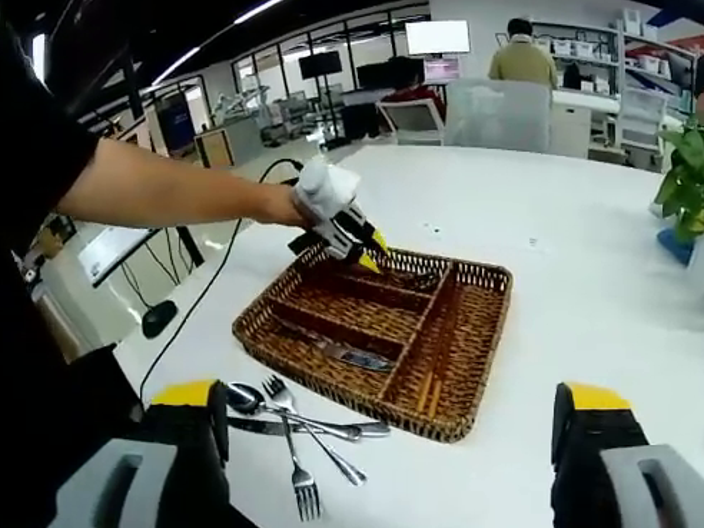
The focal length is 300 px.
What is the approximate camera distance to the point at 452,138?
1.166m

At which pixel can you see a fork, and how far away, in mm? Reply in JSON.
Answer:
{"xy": [292, 461], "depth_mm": 289}

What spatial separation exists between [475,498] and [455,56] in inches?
136.07

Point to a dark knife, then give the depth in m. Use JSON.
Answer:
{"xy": [348, 358], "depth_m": 0.394}

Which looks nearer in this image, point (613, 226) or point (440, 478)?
point (440, 478)

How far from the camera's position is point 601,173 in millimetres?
759

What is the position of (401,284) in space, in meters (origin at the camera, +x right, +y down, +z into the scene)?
(0.081, 0.033, 0.494)

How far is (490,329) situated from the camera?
0.379m

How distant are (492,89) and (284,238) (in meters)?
1.010

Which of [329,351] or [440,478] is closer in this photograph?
[440,478]

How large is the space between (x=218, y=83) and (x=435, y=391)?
7444mm

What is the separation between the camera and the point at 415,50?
2.422 m

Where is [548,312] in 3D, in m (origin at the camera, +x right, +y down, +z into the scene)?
(0.294, 0.077, 0.382)

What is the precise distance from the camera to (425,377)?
34.5 cm

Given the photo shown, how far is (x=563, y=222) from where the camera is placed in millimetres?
568

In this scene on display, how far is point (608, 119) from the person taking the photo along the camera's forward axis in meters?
1.808

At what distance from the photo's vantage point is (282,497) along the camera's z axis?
251 millimetres

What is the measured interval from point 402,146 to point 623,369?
1.191 meters

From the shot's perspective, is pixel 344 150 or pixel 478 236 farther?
pixel 344 150
